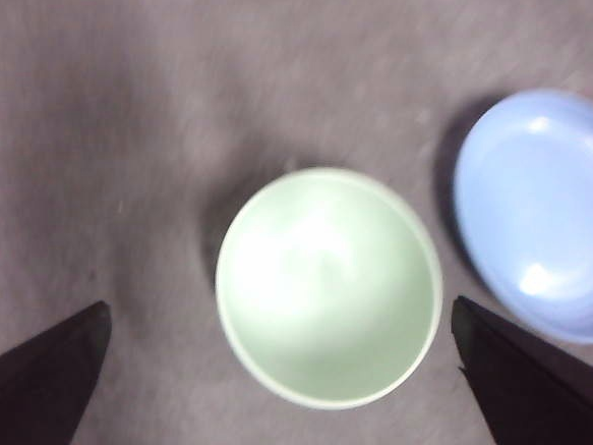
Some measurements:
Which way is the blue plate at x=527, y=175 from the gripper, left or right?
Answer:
right
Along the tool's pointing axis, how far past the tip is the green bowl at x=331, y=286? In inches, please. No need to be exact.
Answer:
7 in
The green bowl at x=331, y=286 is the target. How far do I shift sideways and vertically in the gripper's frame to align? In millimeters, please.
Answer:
right 32 mm; down 97 mm
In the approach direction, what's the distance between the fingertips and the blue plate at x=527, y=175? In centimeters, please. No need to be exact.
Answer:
26 cm
